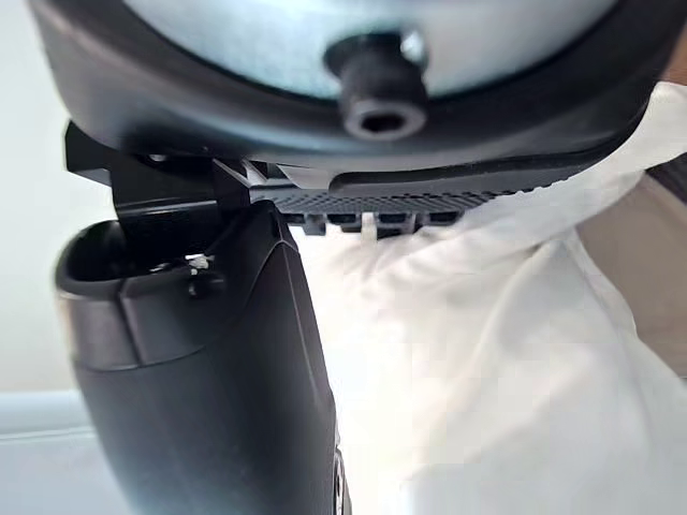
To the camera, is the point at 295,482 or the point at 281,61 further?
the point at 295,482

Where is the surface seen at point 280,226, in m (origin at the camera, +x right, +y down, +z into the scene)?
(-0.015, -0.008, 0.070)

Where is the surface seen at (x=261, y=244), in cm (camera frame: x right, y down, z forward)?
(-1.7, -0.3, 6.1)

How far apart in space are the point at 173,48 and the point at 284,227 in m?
0.04

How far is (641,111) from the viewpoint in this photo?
0.188 ft

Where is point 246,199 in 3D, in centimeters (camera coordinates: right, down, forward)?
(-2.3, -1.4, 7.0)

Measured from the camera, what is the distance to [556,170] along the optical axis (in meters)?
0.07

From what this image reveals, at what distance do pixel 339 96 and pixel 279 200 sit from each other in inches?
1.85

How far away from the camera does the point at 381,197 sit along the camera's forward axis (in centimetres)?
8.4

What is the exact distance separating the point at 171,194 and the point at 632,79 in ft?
0.26

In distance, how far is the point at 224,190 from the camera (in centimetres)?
6.3

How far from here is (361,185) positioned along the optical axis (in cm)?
7.5

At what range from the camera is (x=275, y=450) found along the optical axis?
63 mm

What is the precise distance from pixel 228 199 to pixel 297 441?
52 mm

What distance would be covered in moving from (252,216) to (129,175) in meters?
0.02

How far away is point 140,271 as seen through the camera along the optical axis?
67 millimetres

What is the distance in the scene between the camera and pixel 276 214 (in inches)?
2.70

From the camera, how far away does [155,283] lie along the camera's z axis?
0.05 m

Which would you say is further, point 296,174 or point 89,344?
point 296,174

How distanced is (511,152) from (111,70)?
2.49 inches
